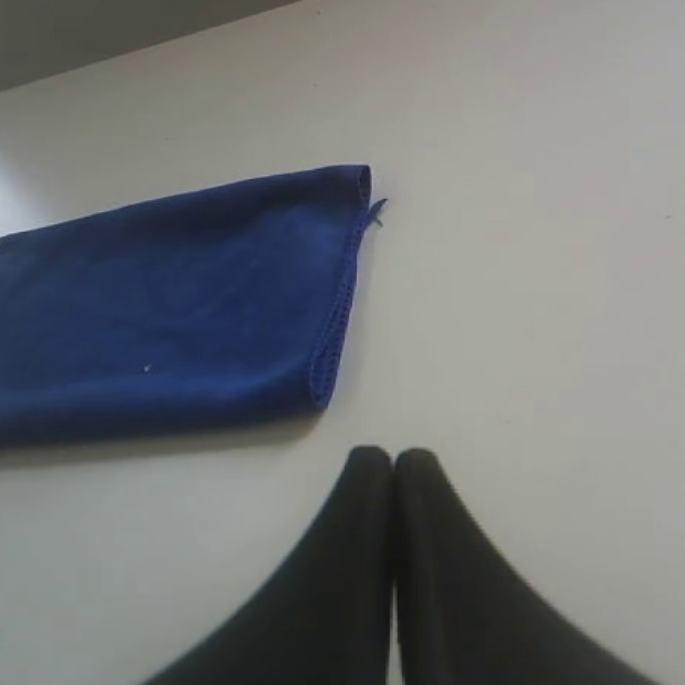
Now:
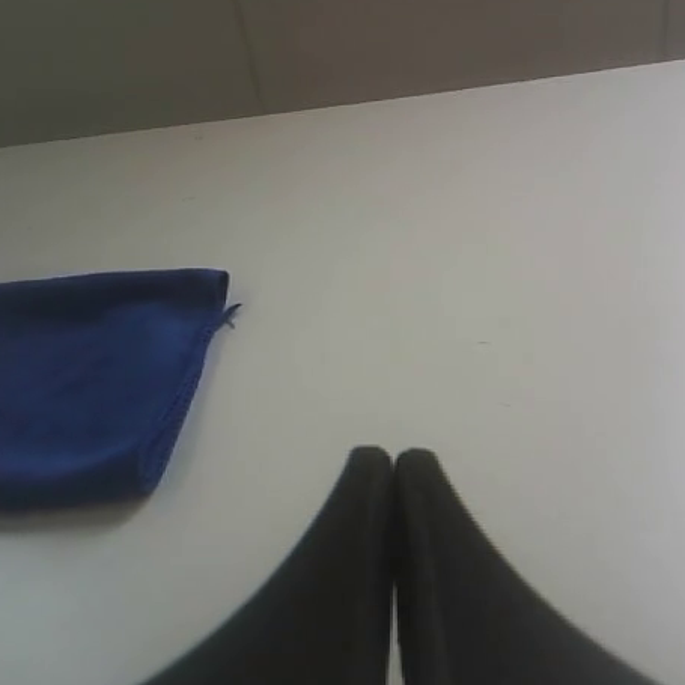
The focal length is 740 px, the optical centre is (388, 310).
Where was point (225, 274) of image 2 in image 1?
[366, 168]
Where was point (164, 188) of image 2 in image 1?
[294, 77]
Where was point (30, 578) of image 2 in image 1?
[222, 499]
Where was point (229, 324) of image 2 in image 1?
[377, 222]
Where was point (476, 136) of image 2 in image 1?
out of view
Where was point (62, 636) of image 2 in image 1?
[258, 556]
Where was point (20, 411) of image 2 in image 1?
[189, 331]
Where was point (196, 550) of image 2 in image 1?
hidden
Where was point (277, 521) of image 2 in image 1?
[454, 436]
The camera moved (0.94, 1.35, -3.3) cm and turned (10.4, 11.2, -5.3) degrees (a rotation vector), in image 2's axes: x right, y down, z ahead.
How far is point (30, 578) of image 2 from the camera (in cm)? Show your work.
Match in image 1: (222, 499)
Lens distortion: small
Corrected for the turn = (222, 499) rotated by (-10.4, -11.2, 5.3) degrees = (17, 645)
Parallax in y = 645 - 578 = 67 px
Pixels from centre = 645 - 310 = 335 px
Depth = (focal length * move down - pixels from centre * move ahead) / parallax = (740 * 1.35 - 335 * (-3.3)) / 67 = (999 - (-1105.5)) / 67 = 2104.5 / 67 = 31.4 cm
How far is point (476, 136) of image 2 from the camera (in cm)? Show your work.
Match in image 1: out of view, so can't triangulate
Estimated depth ≈ 61.7 cm
